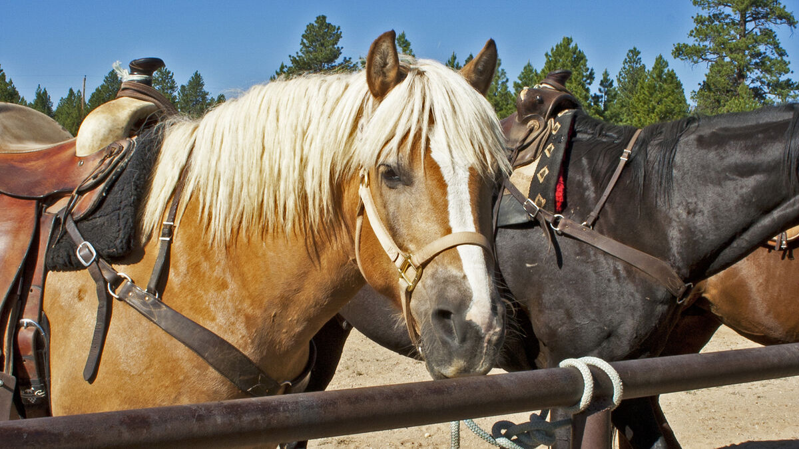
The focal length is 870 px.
### How wide is the palomino horse located at 303,229 from the gripper's point of view?
My estimate is 2.2 ft.

### How far is the palomino horse located at 303,229 from me, looking through this camera?
Estimated at 5.7 ft.

